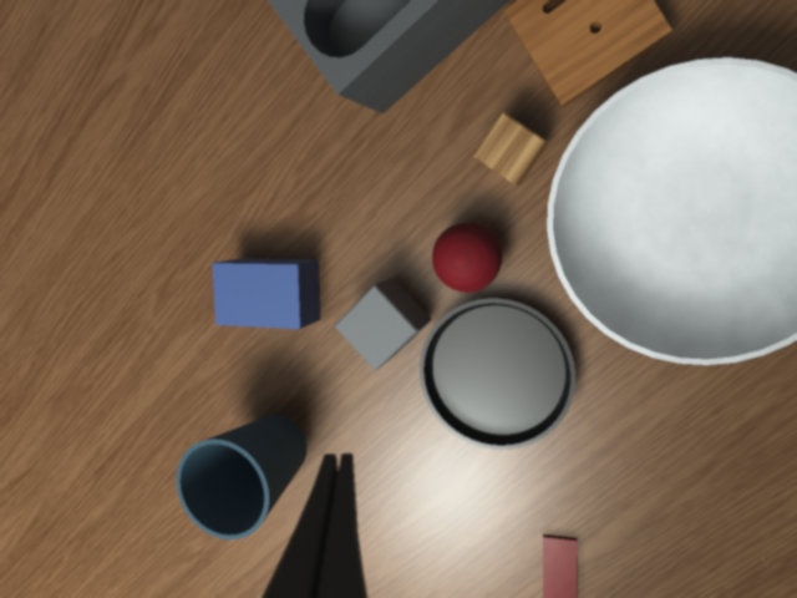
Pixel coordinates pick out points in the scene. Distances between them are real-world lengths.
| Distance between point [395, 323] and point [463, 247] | 6 centimeters |
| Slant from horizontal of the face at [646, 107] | 51 deg |
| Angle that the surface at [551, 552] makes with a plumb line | 90 deg |
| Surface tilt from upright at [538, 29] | 90 deg |
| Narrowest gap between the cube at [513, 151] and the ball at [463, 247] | 3 centimeters |
